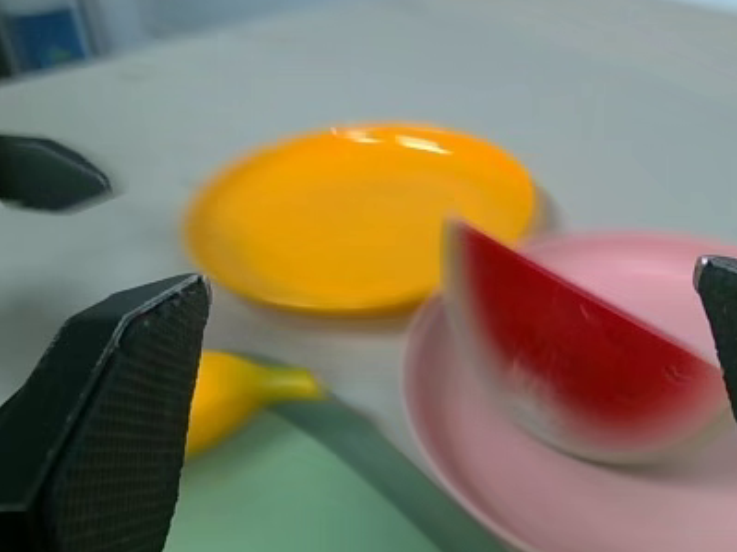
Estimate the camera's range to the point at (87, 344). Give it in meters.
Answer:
0.074 meters
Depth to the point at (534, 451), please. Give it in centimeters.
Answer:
27.3 centimeters
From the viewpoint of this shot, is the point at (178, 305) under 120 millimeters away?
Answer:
yes
